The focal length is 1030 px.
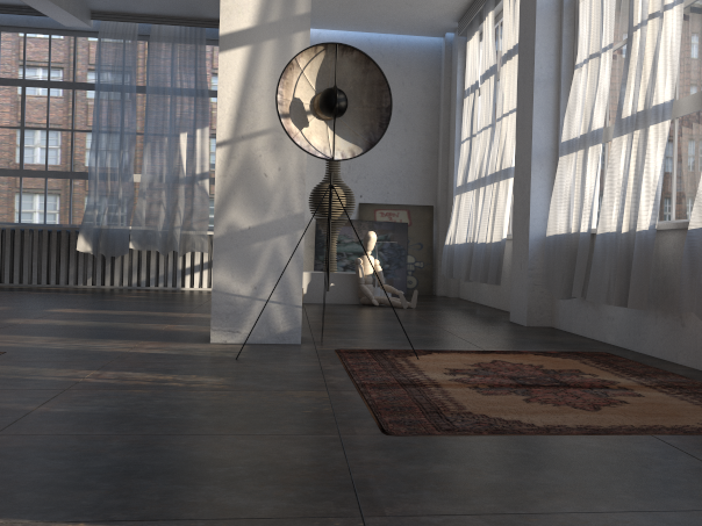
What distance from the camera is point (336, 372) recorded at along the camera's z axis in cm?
537

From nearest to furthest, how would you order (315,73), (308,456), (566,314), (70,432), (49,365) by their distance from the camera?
(308,456)
(70,432)
(49,365)
(315,73)
(566,314)

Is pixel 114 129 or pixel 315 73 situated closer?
pixel 315 73

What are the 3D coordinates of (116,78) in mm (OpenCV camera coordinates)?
(-3358, -2677, 15462)

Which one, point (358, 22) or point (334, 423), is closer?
point (334, 423)

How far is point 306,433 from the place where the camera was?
3.55 metres

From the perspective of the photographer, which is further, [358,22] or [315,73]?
[358,22]

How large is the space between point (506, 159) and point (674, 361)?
17.1 feet

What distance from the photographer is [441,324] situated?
9.16m

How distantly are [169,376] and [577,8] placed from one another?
18.4 ft

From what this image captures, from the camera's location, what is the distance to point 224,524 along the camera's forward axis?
2.38 m

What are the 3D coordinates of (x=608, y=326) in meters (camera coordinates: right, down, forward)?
(1.91, 0.48, 7.48)

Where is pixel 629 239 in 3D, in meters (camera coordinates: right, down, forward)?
(1.79, -0.15, 6.47)

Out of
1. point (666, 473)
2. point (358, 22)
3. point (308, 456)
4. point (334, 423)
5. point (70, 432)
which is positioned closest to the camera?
point (666, 473)

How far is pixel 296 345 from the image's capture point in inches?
269

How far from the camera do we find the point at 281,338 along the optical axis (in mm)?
6944

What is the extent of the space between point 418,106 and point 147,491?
1366 cm

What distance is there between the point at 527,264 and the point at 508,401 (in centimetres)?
496

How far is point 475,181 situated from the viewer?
12.8 meters

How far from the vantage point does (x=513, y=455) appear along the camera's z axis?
3.18m

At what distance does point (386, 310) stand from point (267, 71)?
473 centimetres

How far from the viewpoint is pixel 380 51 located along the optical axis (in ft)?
52.1

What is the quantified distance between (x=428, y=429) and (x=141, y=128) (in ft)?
41.8
